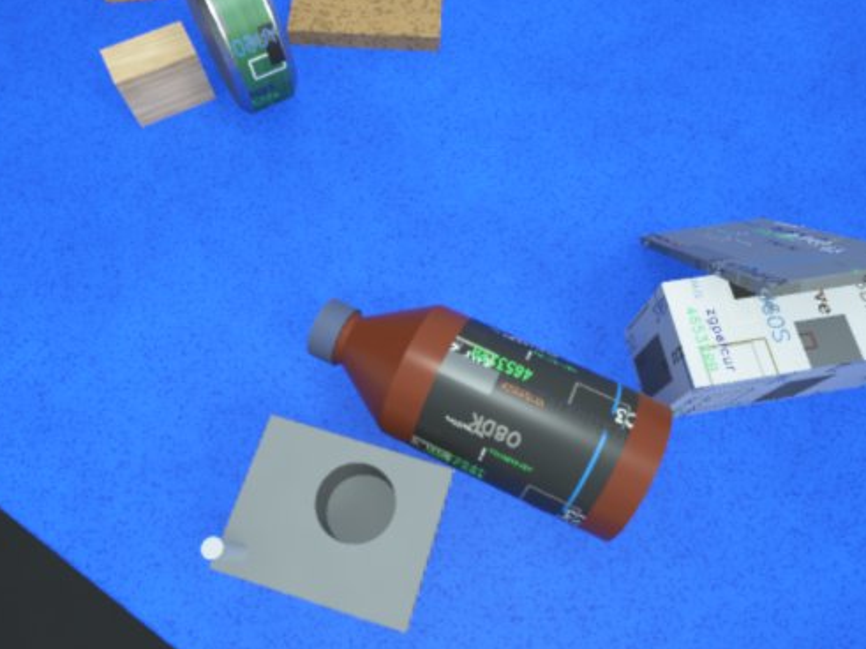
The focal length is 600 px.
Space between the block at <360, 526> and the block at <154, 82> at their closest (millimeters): 225
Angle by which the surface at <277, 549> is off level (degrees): 0
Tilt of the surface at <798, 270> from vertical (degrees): 43
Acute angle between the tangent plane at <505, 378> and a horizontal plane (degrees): 5
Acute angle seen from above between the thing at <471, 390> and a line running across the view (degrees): 26
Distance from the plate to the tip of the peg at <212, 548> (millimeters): 32
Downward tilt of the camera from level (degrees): 66
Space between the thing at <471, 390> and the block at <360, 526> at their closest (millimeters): 4
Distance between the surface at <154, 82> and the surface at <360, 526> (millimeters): 282
